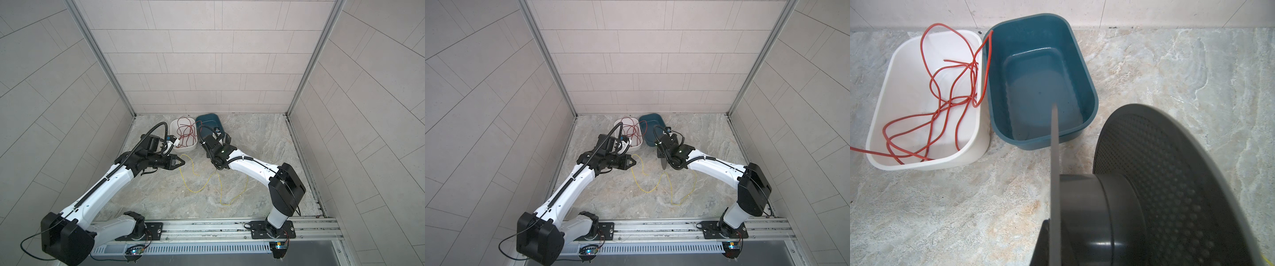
is the empty blue tub at pixel <1089, 91> closer than 440 mm to the camera
Reply YES or NO.
Answer:
YES
is pixel <984, 52> closer than 700 mm to the camera
Reply YES or NO.
Answer:
YES
is pixel <1066, 249> closer than 40 mm to the camera
Reply YES or NO.
Answer:
NO
is pixel <1223, 135> closer than 200 mm to the camera
Reply YES or NO.
Answer:
NO
is pixel <1024, 13> closer than 600 mm to the camera
Reply YES or NO.
Answer:
YES
is pixel <951, 61> closer than 100 mm to the camera
Reply YES or NO.
Answer:
NO
So how far away from us is pixel <912, 242> in this picture? Give it in millimeters. Number only.
Answer:
229
camera to pixel <1094, 33> distance pls
Give it in millimeters. Number only.
Answer:
363
